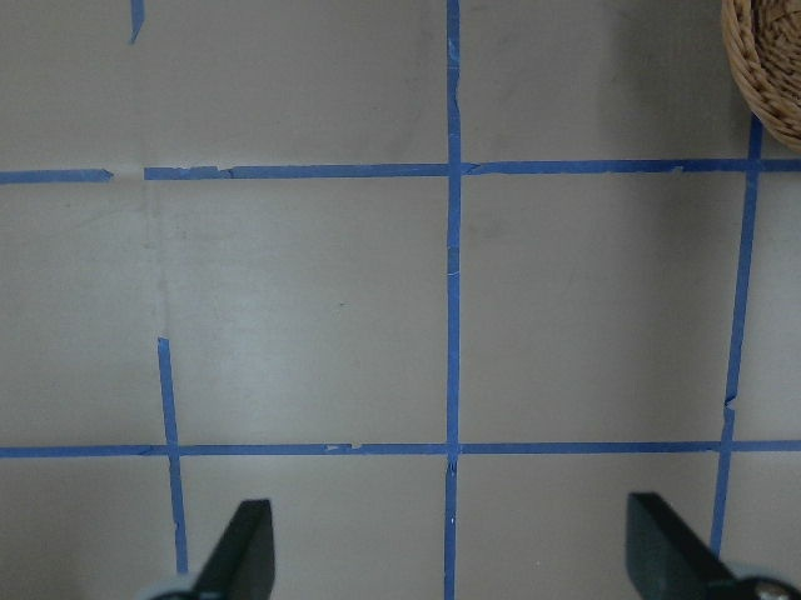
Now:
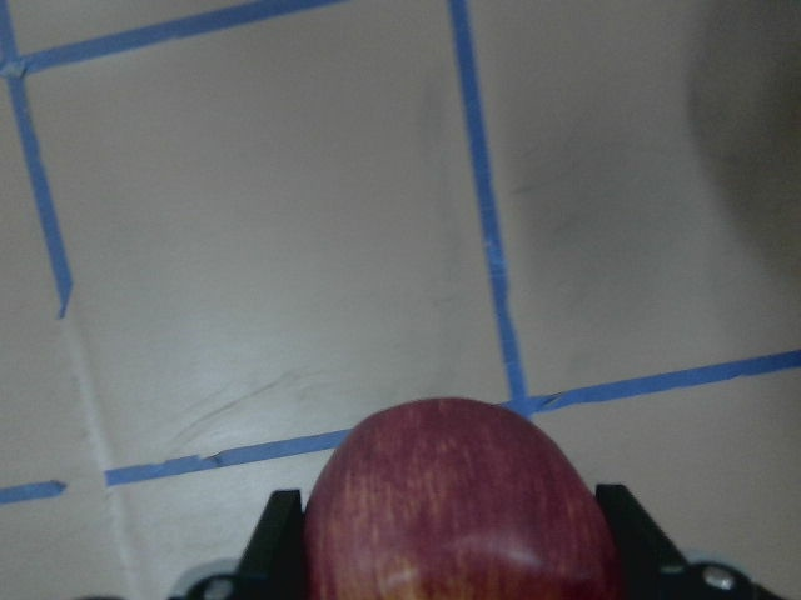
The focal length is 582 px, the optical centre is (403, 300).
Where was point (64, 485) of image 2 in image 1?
[113, 174]
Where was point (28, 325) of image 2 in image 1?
[106, 46]
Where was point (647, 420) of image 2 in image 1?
[539, 193]
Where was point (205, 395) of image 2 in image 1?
[230, 122]
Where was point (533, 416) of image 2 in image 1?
[462, 177]
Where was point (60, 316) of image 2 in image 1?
[131, 43]
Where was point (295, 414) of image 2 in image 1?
[293, 147]
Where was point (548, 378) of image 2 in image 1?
[476, 150]
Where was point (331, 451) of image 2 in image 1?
[314, 182]
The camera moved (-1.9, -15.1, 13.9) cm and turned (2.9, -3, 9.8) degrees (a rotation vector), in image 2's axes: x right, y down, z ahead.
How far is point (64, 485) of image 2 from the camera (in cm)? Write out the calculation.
In image 1: (113, 174)
Lens distortion: small
With the camera's turn undone = (113, 174) rotated by (-2.9, 3, -9.8) degrees = (138, 254)
Parallax in y = 254 - 485 = -231 px
Pixels from centre = 254 - 300 = -46 px
Depth = (focal length * move down - pixels from centre * move ahead) / parallax = (582 * (-15.1) - (-46) * 13.9) / (-231) = (-8788.2 - (-639.4)) / (-231) = -8148.8 / (-231) = 35.3 cm
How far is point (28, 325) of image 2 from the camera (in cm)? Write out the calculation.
In image 1: (106, 46)
Lens distortion: small
With the camera's turn undone = (106, 46) rotated by (-2.9, 3, -9.8) degrees = (114, 135)
Parallax in y = 135 - 325 = -190 px
Pixels from centre = 135 - 300 = -165 px
Depth = (focal length * move down - pixels from centre * move ahead) / parallax = (582 * (-15.1) - (-165) * 13.9) / (-190) = (-8788.2 - (-2293.5)) / (-190) = -6494.7 / (-190) = 34.2 cm
